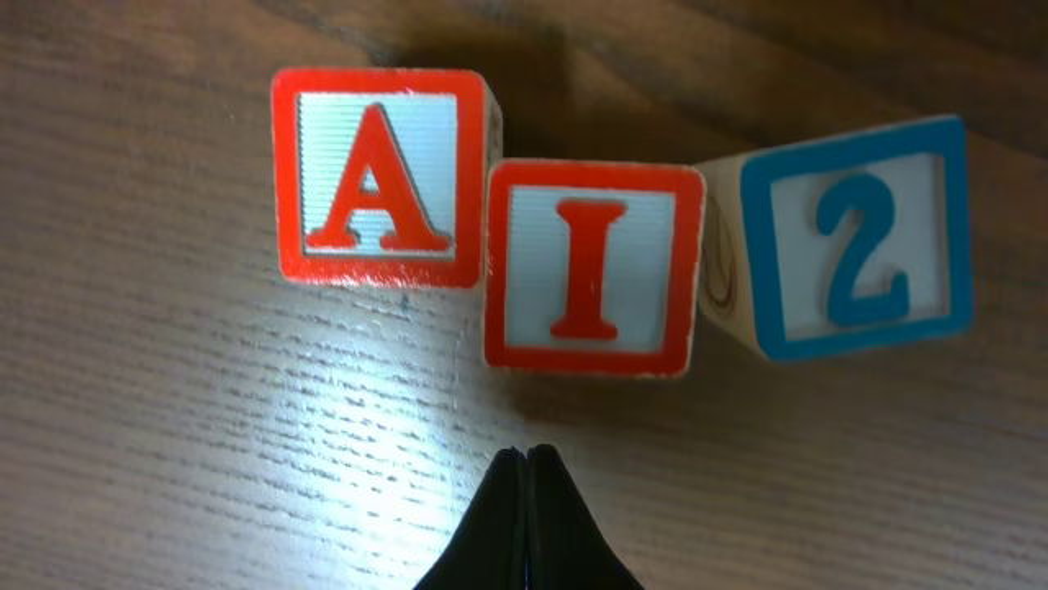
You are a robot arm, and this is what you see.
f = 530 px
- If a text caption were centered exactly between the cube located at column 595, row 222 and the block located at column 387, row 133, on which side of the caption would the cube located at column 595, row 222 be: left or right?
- Right.
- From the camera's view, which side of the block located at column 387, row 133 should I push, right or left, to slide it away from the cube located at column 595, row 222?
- Right.
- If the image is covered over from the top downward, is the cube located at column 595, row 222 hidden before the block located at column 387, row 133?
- No.
